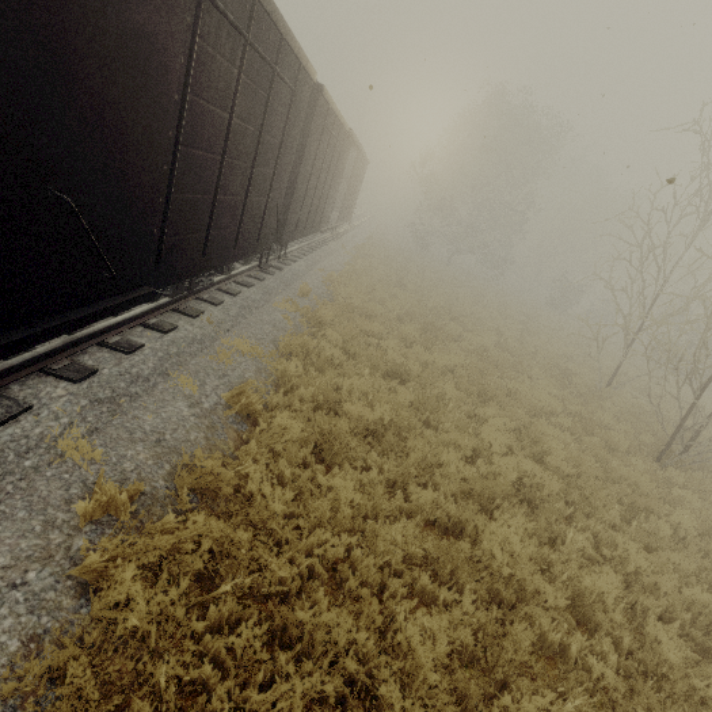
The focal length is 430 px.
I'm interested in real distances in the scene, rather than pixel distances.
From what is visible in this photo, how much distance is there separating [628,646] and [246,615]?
4.31 m

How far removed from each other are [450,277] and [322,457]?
25964 mm

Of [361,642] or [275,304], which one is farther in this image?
[275,304]

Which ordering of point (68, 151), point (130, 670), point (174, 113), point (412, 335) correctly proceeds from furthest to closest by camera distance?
point (412, 335) > point (174, 113) > point (68, 151) > point (130, 670)

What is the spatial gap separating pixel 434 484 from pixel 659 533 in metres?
4.14

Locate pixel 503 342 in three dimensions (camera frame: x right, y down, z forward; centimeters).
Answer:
(575, -49, 1652)

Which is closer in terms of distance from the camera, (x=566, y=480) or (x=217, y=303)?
(x=566, y=480)

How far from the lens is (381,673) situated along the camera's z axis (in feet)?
11.3

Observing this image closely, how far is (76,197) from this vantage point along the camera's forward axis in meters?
3.59

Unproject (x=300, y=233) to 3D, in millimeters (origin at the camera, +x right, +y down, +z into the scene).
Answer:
(-1626, -3631, 13328)

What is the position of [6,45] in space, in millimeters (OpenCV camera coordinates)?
(-1977, -1755, 2658)

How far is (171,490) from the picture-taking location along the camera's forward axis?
4.48 m

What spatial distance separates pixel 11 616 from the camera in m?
2.88

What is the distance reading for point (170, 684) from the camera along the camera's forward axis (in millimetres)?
3038

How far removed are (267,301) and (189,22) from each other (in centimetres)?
692

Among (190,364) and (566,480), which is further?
(566,480)

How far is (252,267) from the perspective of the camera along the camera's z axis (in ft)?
40.9

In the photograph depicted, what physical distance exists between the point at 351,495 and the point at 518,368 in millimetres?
10444

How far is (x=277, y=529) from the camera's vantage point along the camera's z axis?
4454 mm

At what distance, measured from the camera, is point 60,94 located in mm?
3131

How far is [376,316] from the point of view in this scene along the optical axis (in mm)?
14481

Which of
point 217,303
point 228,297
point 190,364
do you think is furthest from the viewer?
point 228,297
